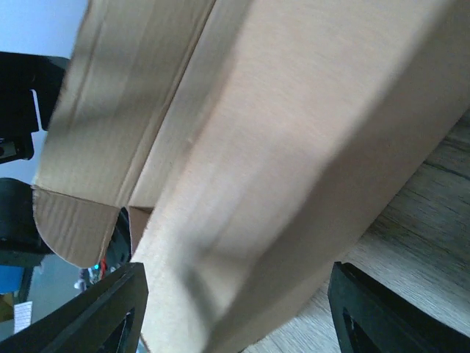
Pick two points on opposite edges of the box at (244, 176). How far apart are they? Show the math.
Real span ≈ 17.2 cm
Endpoints: (37, 176), (408, 176)
Span in the image = 408 − 37 = 371 px
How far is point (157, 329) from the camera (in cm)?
11.1
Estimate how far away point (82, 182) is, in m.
0.14
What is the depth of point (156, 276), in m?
0.11
